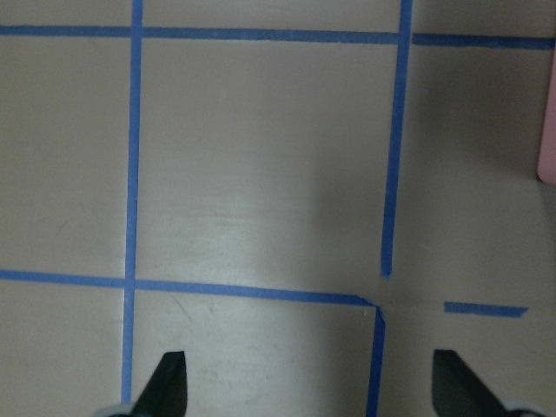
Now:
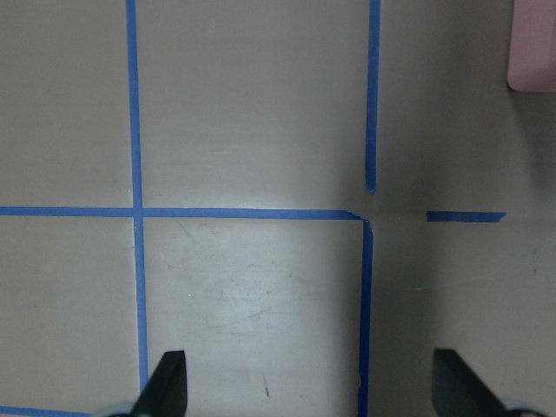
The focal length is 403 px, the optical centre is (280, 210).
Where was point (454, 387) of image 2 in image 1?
on the gripper
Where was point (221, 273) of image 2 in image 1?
[217, 354]
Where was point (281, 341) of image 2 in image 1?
out of view
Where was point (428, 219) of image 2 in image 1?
[446, 310]
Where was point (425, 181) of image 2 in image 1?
[444, 269]
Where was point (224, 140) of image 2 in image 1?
[229, 212]
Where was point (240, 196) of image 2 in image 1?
[243, 273]
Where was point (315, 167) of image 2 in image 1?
[327, 247]
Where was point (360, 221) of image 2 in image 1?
[373, 308]
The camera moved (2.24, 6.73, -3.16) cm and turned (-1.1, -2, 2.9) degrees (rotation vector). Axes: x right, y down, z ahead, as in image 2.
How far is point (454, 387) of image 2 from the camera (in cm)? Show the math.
Same point in image 1: it moves with the camera, so can't triangulate
Depth ≈ 12.5 cm
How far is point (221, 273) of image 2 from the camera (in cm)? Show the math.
Same point in image 1: (217, 354)
Lens distortion: small
Without the rotation = (217, 354) rotated by (1.1, 2, -2.9) degrees = (239, 347)
Shift in y = 347 − 273 = 74 px
Pixels from centre = 347 − 210 = 137 px
Depth = (focal length × move down − pixels from centre × move ahead) ÷ shift = (403 × 6.73 − 137 × (-3.16)) ÷ 74 = (2712.19 − (-432.92)) ÷ 74 = 3145.11 ÷ 74 = 42.5 cm
